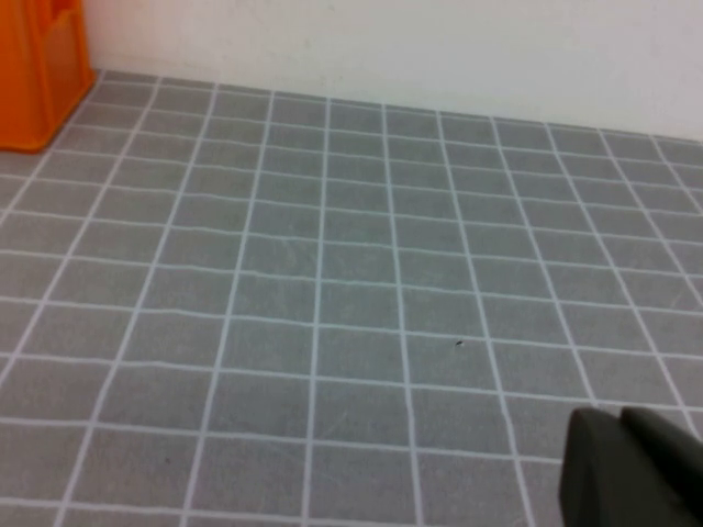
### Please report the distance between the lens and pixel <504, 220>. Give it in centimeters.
approx. 49.2 cm

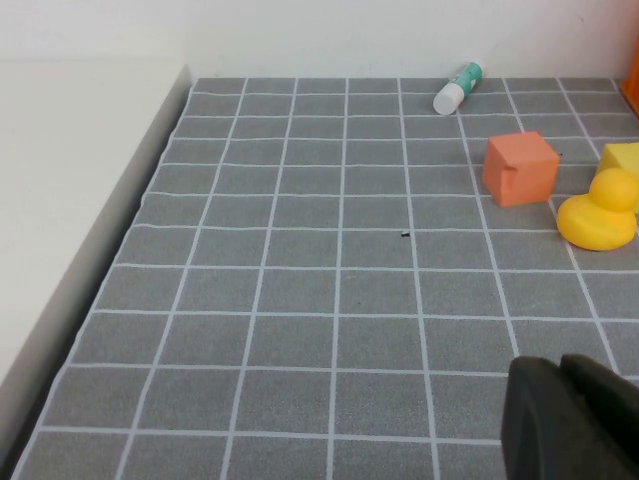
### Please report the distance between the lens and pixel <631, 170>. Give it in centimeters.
approx. 41.2 cm

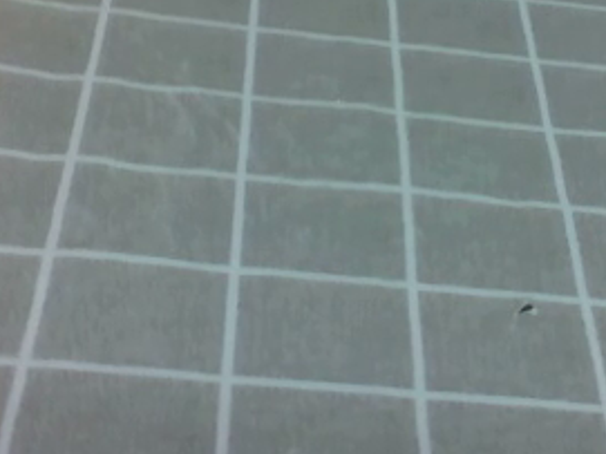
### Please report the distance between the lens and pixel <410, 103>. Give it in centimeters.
approx. 44.7 cm

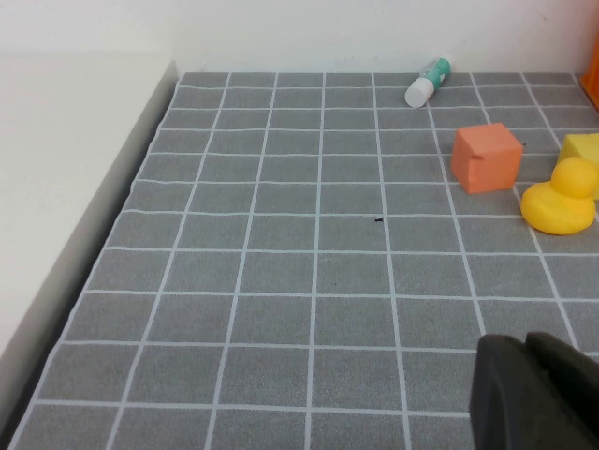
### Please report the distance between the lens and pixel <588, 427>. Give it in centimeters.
approx. 7.8 cm

